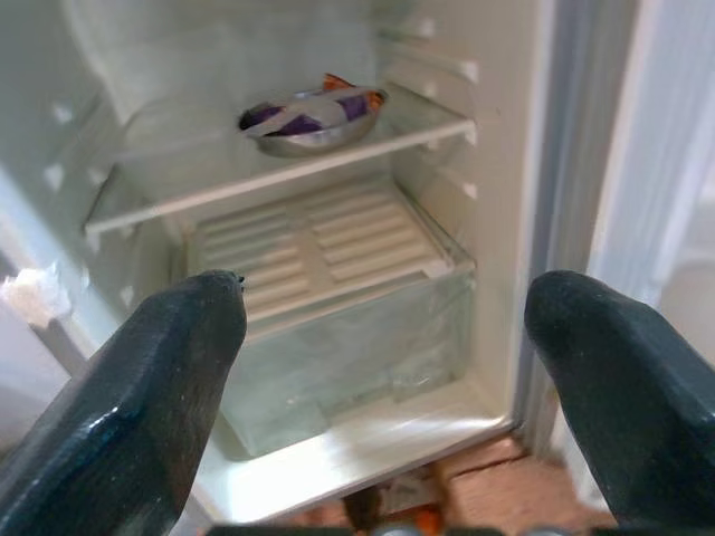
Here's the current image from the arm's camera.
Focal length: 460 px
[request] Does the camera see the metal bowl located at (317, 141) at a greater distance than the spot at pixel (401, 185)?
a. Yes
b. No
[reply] b.
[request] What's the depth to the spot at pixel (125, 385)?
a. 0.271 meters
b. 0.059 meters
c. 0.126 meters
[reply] b.
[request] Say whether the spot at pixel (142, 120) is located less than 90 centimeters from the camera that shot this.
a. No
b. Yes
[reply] b.
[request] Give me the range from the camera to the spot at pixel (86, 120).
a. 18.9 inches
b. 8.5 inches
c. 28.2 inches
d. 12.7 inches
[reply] a.
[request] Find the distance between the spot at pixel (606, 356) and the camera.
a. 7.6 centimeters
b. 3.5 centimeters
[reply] a.
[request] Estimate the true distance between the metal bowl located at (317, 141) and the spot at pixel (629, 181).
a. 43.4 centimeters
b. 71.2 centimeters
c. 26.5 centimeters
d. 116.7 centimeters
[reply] c.
